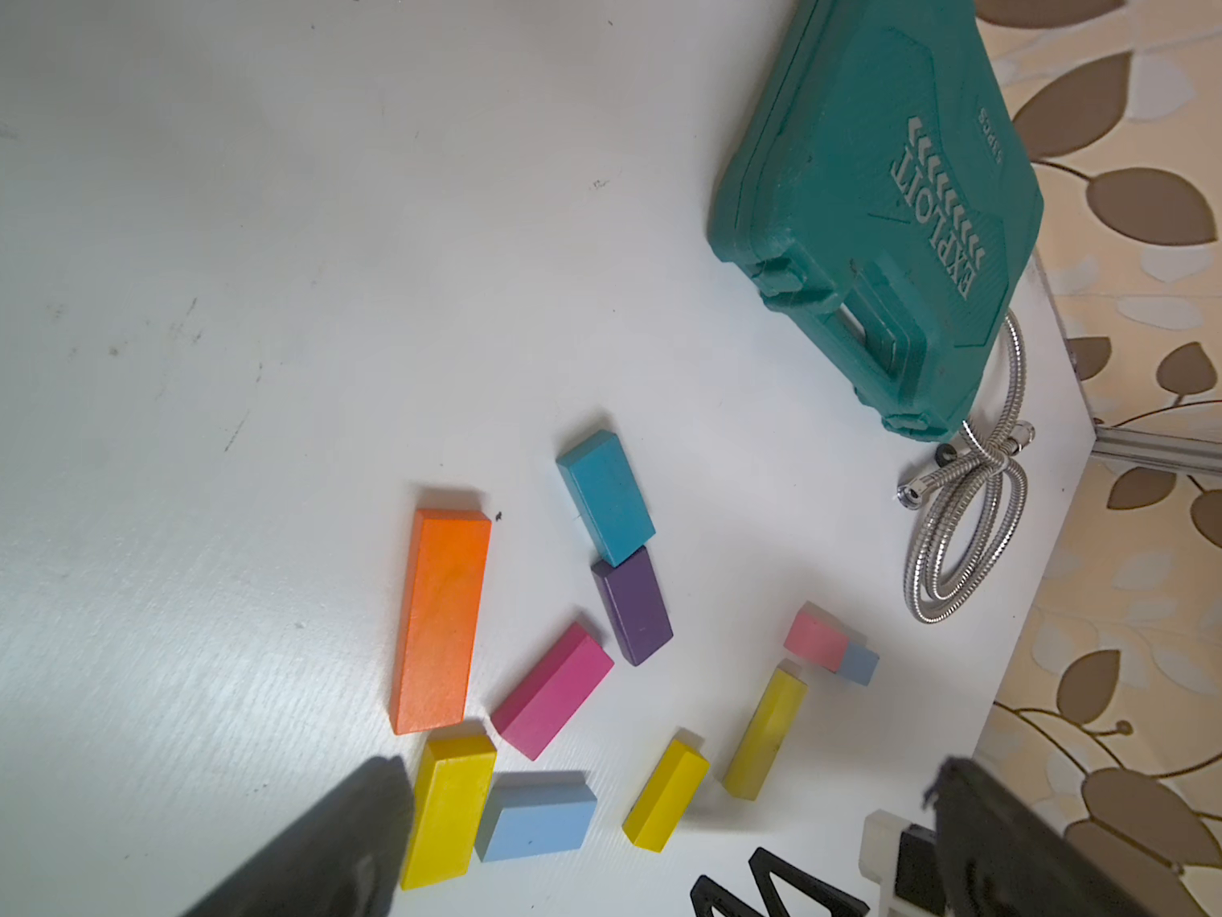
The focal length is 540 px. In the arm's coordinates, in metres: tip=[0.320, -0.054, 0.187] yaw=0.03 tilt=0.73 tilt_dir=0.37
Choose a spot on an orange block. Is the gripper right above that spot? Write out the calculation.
Orange block: pixel (451, 537)
Where the gripper would land: (413, 536)
Offset right in the image ≈ 0.014 m
Offset up in the image ≈ -0.002 m
Image right, in the arm's axes = (cos(yaw), sin(yaw)) = (cos(0.03), sin(0.03)) = (1.000, 0.030)
Image up, in the arm's axes = (-sin(yaw), cos(yaw)) = (-0.030, 1.000)
Move = offset right × image right + offset up × image up = 0.014 × (1.000, 0.030) + (-0.002) × (-0.030, 1.000) = (0.014, -0.002) m
Target = tip + move = (0.320, -0.054) + (0.014, -0.002) = (0.334, -0.056) m
Distance to move = √(0.014² + (-0.002)²) = 0.014 m
Lined up (within 0.02 m)? 0.014 < 0.02, so yes
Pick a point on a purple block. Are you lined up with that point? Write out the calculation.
Purple block: pixel (628, 585)
Where the gripper would land: (413, 536)
Offset right in the image ≈ 0.102 m
Offset up in the image ≈ -0.048 m
Image right, in the arm's axes = (cos(yaw), sin(yaw)) = (cos(0.03), sin(0.03)) = (1.000, 0.030)
Image up, in the arm's axes = (-sin(yaw), cos(yaw)) = (-0.030, 1.000)
Move = offset right × image right + offset up × image up = 0.102 × (1.000, 0.030) + (-0.048) × (-0.030, 1.000) = (0.103, -0.045) m
Target = tip + move = (0.320, -0.054) + (0.103, -0.045) = (0.423, -0.099) m
Distance to move = √(0.103² + (-0.045)²) = 0.112 m
Lined up (within 0.02 m)? 0.112 ≥ 0.02, so no
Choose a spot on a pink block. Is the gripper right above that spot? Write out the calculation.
Pink block: pixel (563, 678)
Where the gripper would land: (413, 536)
Offset right in the image ≈ 0.062 m
Offset up in the image ≈ -0.084 m
Image right, in the arm's axes = (cos(yaw), sin(yaw)) = (cos(0.03), sin(0.03)) = (1.000, 0.030)
Image up, in the arm's axes = (-sin(yaw), cos(yaw)) = (-0.030, 1.000)
Move = offset right × image right + offset up × image up = 0.062 × (1.000, 0.030) + (-0.084) × (-0.030, 1.000) = (0.065, -0.082) m
Target = tip + move = (0.320, -0.054) + (0.065, -0.082) = (0.385, -0.136) m
Distance to move = √(0.065² + (-0.082)²) = 0.105 m
Lined up (within 0.02 m)? 0.105 ≥ 0.02, so no
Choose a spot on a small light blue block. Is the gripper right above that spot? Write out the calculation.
Small light blue block: pixel (596, 470)
Where the gripper would land: (413, 536)
Offset right in the image ≈ 0.082 m
Offset up in the image ≈ 0.015 m
Image right, in the arm's axes = (cos(yaw), sin(yaw)) = (cos(0.03), sin(0.03)) = (1.000, 0.030)
Image up, in the arm's axes = (-sin(yaw), cos(yaw)) = (-0.030, 1.000)
Move = offset right × image right + offset up × image up = 0.082 × (1.000, 0.030) + 0.015 × (-0.030, 1.000) = (0.082, 0.017) m
Target = tip + move = (0.320, -0.054) + (0.082, 0.017) = (0.402, -0.037) m
Distance to move = √(0.082² + 0.017²) = 0.084 m
Lined up (within 0.02 m)? 0.084 ≥ 0.02, so no
